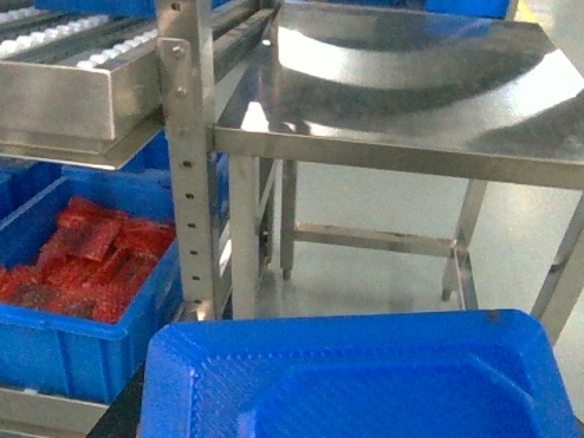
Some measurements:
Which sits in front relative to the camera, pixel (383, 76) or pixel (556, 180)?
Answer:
pixel (556, 180)
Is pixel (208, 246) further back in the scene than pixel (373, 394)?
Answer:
yes
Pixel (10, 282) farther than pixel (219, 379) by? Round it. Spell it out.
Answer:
thirty-five inches
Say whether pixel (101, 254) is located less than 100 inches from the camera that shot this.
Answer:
yes
